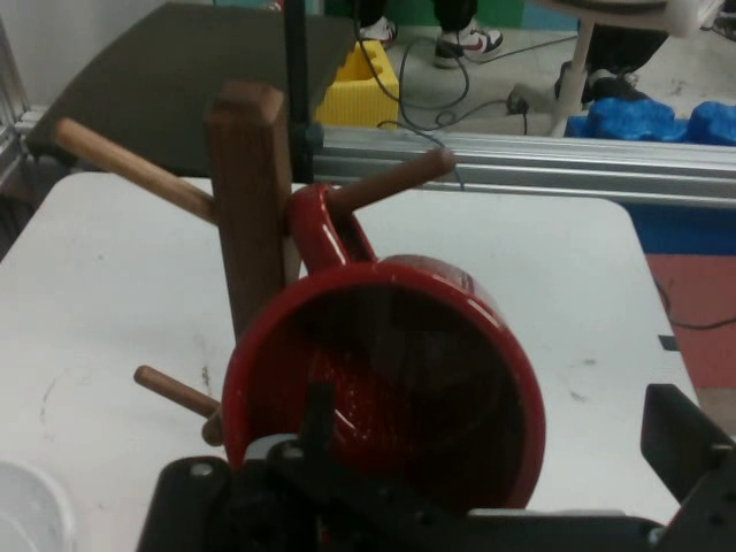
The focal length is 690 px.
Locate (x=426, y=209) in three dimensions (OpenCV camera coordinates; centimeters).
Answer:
(5.9, -6.8, 71.8)

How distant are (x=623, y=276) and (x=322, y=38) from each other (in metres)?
0.595

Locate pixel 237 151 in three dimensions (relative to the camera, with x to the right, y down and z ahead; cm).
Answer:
(-4.1, -3.8, 21.5)

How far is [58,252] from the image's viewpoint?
654mm

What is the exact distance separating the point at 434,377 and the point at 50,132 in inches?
29.12

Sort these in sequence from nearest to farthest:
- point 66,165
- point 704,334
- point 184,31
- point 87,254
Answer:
point 87,254
point 66,165
point 184,31
point 704,334

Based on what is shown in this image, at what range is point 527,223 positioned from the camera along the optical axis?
0.702 meters

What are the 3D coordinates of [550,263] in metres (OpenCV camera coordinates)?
(0.170, -0.011, 0.654)

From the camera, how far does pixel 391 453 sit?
26.3cm

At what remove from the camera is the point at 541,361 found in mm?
561

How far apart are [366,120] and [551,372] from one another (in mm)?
571

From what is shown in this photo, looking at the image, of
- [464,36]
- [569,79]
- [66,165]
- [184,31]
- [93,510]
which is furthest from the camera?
[464,36]

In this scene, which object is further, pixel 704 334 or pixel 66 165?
pixel 704 334

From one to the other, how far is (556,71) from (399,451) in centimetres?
234.5

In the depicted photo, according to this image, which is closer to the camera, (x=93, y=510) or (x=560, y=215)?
(x=93, y=510)

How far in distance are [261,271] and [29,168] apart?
79.5 centimetres

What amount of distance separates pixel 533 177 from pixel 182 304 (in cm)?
49.7

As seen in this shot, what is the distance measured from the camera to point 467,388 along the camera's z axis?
253 millimetres

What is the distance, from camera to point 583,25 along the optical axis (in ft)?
5.238

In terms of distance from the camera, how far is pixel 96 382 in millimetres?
538

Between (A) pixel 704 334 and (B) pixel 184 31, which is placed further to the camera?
(A) pixel 704 334

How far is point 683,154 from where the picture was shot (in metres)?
0.898

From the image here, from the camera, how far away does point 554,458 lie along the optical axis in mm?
492
